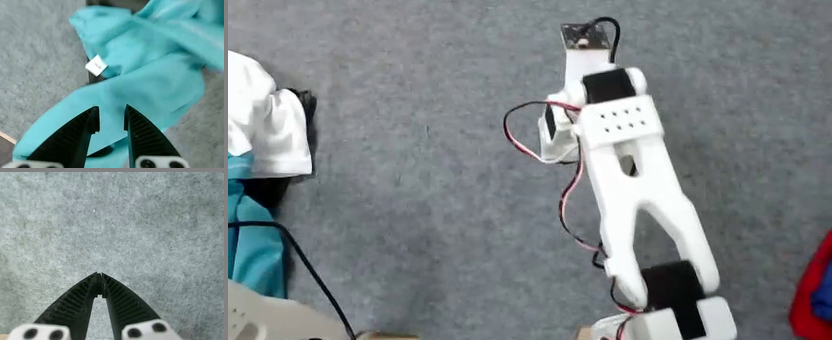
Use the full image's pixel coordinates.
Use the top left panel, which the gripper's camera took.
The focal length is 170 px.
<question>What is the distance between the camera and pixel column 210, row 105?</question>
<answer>210 mm, roughly.</answer>
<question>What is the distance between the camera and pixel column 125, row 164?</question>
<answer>251 mm, roughly.</answer>
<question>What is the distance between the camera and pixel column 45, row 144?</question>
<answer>88 mm, roughly.</answer>
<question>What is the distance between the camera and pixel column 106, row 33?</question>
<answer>150 mm, roughly.</answer>
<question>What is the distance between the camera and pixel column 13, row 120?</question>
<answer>202 mm, roughly.</answer>
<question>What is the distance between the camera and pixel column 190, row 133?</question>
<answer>228 mm, roughly.</answer>
